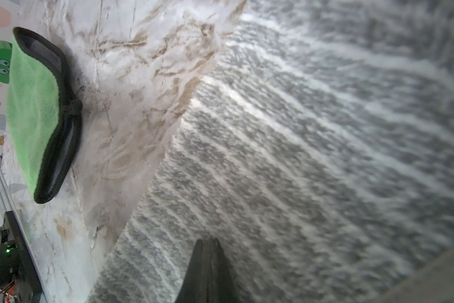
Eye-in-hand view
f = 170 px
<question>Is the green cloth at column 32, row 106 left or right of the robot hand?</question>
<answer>left</answer>
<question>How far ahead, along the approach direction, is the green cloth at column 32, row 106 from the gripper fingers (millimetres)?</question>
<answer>159 millimetres</answer>
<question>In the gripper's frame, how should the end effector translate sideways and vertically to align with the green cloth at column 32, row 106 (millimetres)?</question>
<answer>233 millimetres to the left and 36 millimetres up</answer>
